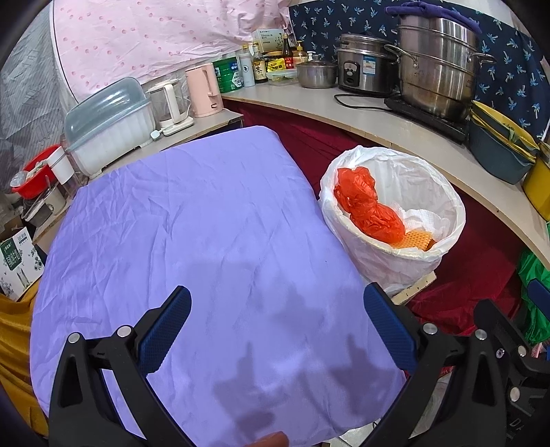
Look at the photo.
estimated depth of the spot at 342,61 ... 61.7 cm
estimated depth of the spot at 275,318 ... 21.8 cm
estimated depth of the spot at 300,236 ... 29.5 cm
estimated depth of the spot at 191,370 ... 17.7 cm
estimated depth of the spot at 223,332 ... 20.8 cm
